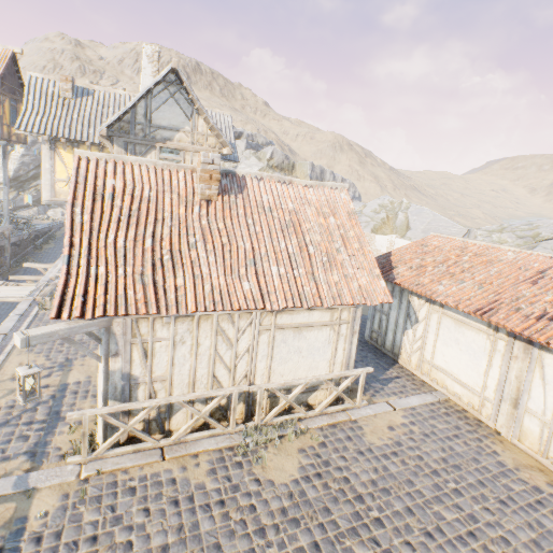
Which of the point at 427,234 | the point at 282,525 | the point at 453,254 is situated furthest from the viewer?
the point at 427,234

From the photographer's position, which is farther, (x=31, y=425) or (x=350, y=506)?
(x=31, y=425)

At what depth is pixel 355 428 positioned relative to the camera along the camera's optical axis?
29.0 feet

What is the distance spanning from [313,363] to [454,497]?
389cm

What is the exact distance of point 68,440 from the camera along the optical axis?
7.71 m

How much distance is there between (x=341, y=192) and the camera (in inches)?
435

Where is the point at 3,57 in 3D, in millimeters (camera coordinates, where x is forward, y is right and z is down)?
(21736, -17426, -14083)

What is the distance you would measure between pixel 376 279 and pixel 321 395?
345 centimetres

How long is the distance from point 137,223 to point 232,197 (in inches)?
102

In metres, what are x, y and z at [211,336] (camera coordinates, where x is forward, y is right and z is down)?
(7.72, -1.40, 1.27)

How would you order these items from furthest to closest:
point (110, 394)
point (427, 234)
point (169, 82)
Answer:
point (427, 234)
point (169, 82)
point (110, 394)

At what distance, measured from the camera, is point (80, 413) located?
6.78 m

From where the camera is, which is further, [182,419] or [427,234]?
[427,234]

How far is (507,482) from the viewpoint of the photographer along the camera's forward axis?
7.55 m

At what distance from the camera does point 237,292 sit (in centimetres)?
787

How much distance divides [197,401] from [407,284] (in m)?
7.03

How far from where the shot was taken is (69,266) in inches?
271

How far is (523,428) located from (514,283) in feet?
12.2

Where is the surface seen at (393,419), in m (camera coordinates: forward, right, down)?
(9.34, 3.12, 3.74)

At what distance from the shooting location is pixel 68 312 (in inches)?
254

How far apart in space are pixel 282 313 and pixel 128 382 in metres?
3.50

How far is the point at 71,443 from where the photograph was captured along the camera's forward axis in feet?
25.1
